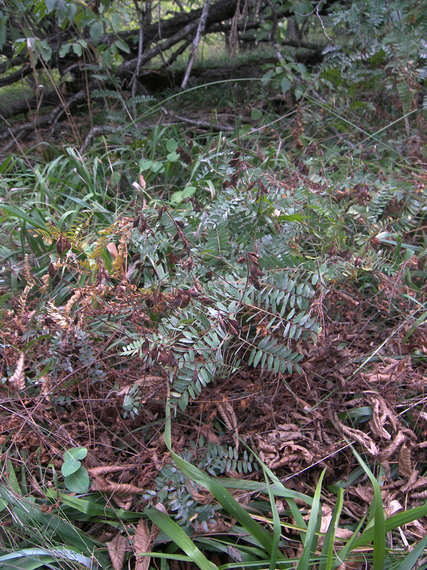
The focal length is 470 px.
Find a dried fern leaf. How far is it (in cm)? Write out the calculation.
Location: (19, 374)
Endpoints: (16, 390), (21, 352)
Size in pixels = √((21 − 16)² + (390 − 352)²) = 38 px
Real size ≈ 8.9 cm
Depth = focal length × real size ÷ size in pixels = 470 × 8.9 ÷ 38 = 110.1 cm
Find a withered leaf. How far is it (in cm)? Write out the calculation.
Location: (229, 418)
Endpoints: (222, 402), (238, 448)
Size in pixels = √((238 − 222)² + (448 − 402)²) = 49 px
Real size ≈ 11.2 cm
Depth = focal length × real size ÷ size in pixels = 470 × 11.2 ÷ 49 = 107.4 cm
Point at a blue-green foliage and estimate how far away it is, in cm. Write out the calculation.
Location: (226, 279)
Endpoints: (183, 408), (237, 158)
Size in pixels = √((237 − 183)² + (408 − 158)²) = 256 px
Real size ≈ 59.8 cm
Depth = focal length × real size ÷ size in pixels = 470 × 59.8 ÷ 256 = 109.8 cm
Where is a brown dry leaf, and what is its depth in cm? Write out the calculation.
Location: (115, 487)
Endpoints: (91, 483), (143, 491)
Size in pixels = √((143 − 91)² + (491 − 483)²) = 53 px
Real size ≈ 10.7 cm
Depth = focal length × real size ÷ size in pixels = 470 × 10.7 ÷ 53 = 94.9 cm
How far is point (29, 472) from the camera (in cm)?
98.7
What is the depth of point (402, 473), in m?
0.997
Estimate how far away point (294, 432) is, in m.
1.047
